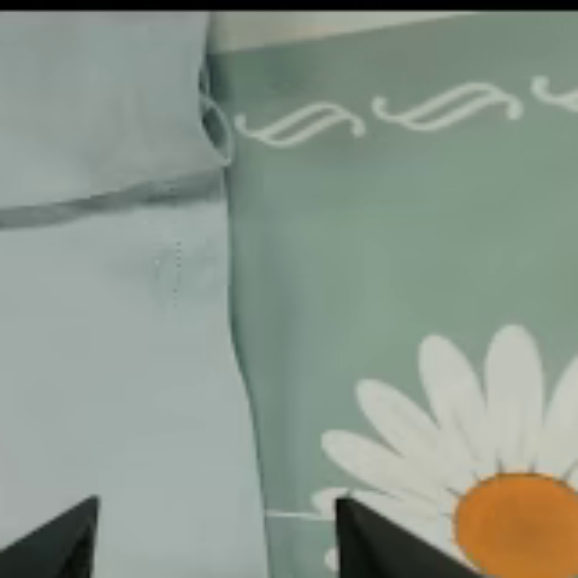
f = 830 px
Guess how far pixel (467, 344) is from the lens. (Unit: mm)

Around 236 mm

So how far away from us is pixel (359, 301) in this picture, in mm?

Around 241 mm

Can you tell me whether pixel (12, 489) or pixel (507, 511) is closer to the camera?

Pixel (507, 511)

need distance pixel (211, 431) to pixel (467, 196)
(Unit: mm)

Around 112 mm

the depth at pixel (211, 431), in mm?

Around 272 mm

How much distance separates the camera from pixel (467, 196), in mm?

Around 222 mm

